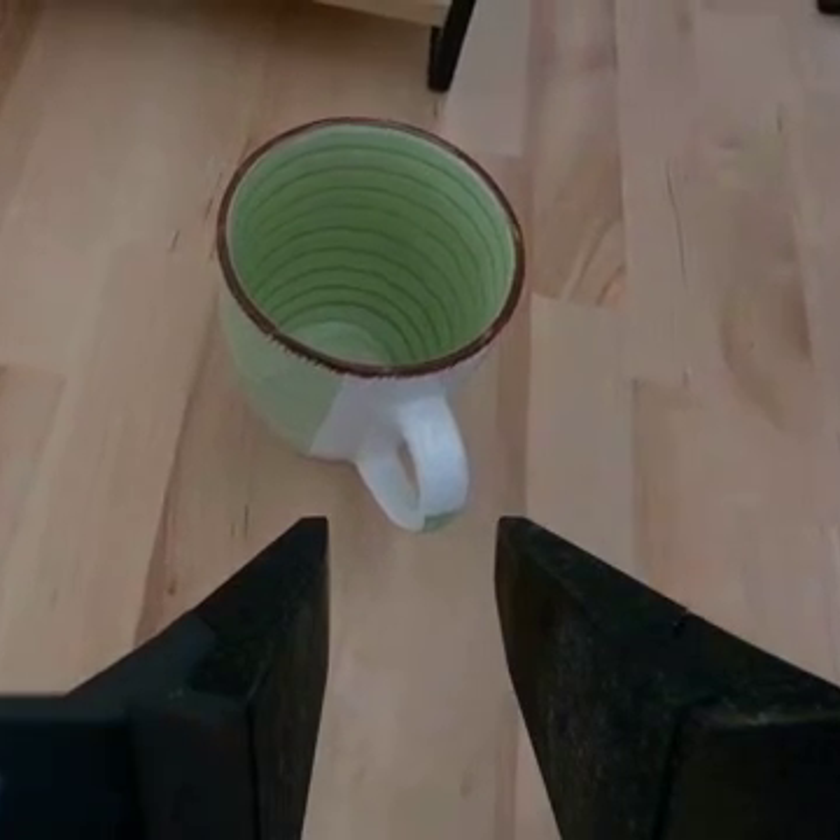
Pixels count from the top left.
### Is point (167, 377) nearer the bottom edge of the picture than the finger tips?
No.

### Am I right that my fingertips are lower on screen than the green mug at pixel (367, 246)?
Yes.

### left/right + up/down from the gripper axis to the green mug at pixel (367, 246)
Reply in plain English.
The gripper should go 0.7 cm left and 2.6 cm up.

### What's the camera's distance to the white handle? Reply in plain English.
Looks like 21.5 cm.

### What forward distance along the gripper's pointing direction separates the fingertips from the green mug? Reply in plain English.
Still 16.9 cm.

